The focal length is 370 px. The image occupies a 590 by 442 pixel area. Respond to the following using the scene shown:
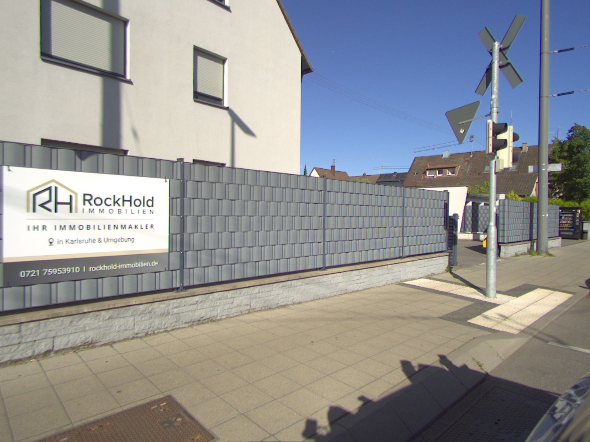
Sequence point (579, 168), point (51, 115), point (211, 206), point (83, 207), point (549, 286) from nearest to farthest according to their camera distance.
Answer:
1. point (83, 207)
2. point (211, 206)
3. point (51, 115)
4. point (549, 286)
5. point (579, 168)

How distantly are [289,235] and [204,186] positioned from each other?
1569 mm

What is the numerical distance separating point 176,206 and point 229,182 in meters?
0.80

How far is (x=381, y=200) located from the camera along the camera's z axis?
7.08 m

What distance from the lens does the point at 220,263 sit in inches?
180

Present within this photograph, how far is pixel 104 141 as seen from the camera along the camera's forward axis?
793cm

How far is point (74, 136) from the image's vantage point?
293 inches

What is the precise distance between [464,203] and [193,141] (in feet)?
53.7

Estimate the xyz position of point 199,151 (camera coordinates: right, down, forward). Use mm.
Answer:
(-2594, -1813, 9813)

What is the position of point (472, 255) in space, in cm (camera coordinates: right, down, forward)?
(582, 109, 1234)

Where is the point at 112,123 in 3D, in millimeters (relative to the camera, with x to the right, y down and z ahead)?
(-4126, -2126, 8064)

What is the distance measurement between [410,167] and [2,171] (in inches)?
2385

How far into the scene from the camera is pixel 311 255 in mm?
5747

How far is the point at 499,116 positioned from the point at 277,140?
6.86 meters

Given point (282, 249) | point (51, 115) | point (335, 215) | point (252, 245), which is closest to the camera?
point (252, 245)

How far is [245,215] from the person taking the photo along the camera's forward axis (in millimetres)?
4812

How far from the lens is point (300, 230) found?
5.59 meters

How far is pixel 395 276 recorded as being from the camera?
739cm

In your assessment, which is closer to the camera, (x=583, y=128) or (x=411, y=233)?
(x=411, y=233)

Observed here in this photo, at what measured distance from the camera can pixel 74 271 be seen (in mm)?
3374

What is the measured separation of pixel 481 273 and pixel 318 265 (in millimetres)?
5247

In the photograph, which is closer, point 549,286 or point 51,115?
point 51,115
